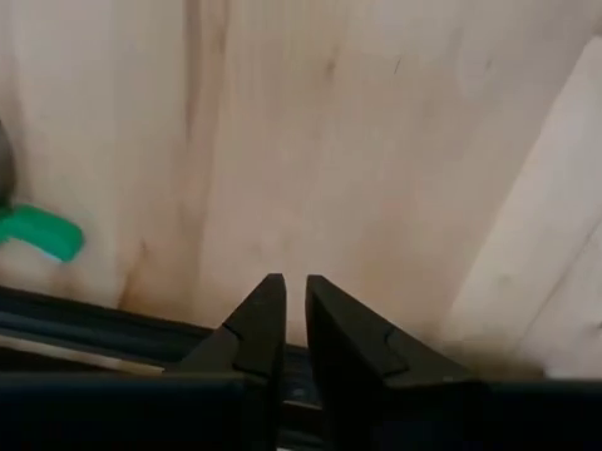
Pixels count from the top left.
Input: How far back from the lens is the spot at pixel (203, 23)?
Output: 0.165 meters.
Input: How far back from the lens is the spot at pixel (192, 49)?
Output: 0.170 meters.
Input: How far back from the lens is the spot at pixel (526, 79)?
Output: 0.176 meters.
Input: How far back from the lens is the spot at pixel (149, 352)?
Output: 0.234 meters.
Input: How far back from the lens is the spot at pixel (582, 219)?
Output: 0.207 meters.
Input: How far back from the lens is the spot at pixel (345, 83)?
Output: 0.176 meters.
